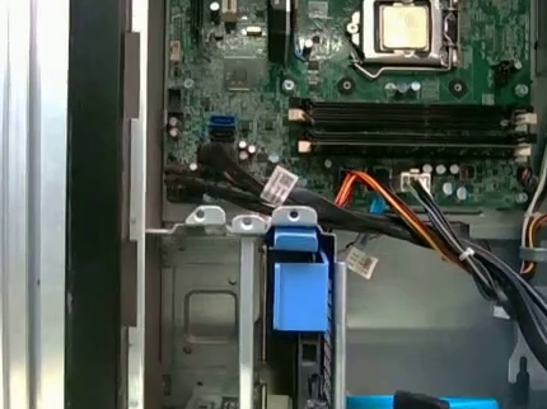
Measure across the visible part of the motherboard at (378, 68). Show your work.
Actual size ≈ 24.5 cm
Opposite edges: (169, 68), (531, 68)
Size in the image = 531 - 169 = 362 px
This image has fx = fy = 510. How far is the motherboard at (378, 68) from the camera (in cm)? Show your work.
Distance = focal length × actual size / size in the image = 510 × 24.5 / 362 = 34.5 cm
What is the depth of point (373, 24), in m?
0.334
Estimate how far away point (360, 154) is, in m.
0.327
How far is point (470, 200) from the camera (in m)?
0.338
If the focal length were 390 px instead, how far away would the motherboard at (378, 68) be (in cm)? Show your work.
Distance = focal length × actual size / size in the image = 390 × 24.5 / 362 = 26.4 cm
